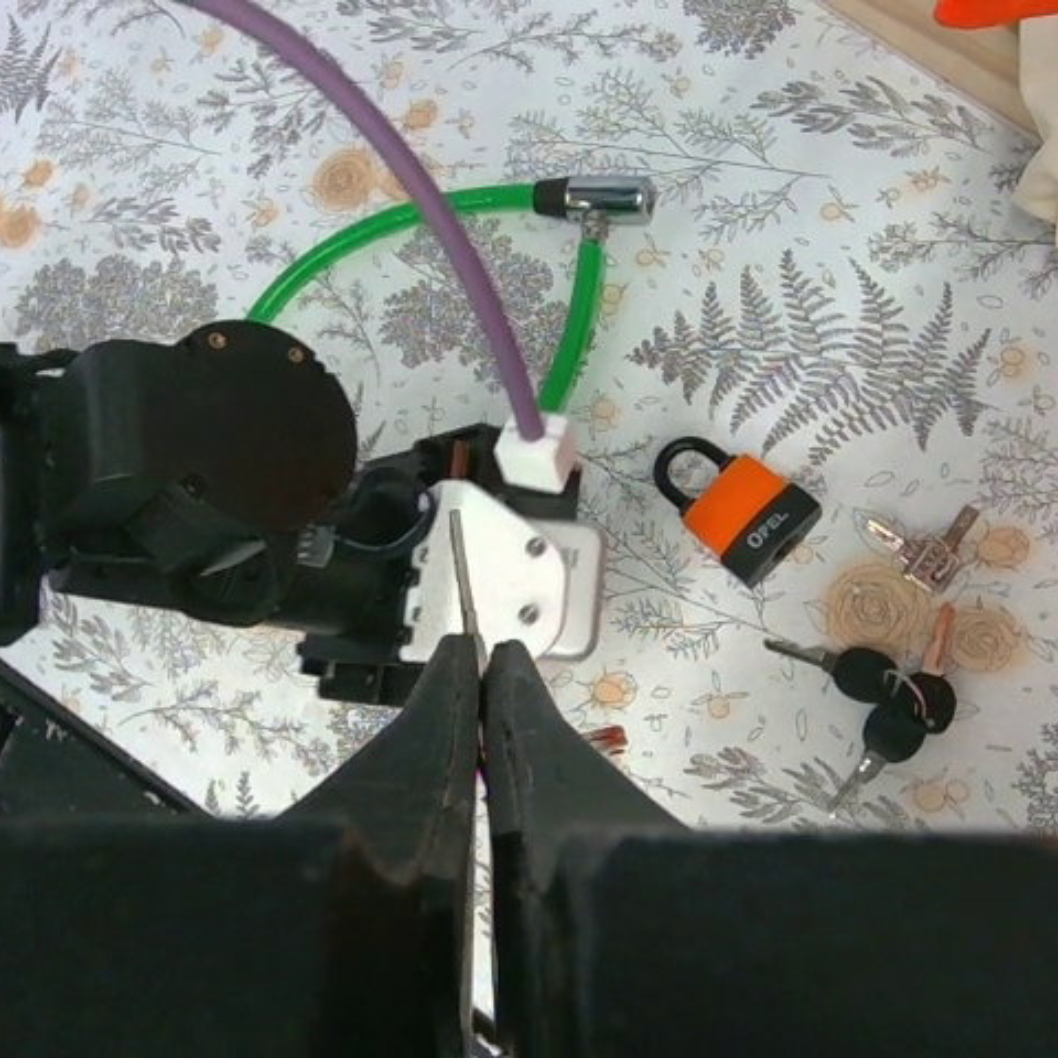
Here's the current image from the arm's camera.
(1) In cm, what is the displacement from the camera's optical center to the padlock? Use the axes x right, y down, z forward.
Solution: (11.1, -1.0, 40.5)
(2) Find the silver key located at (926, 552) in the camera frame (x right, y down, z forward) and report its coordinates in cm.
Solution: (18.3, 0.5, 40.0)
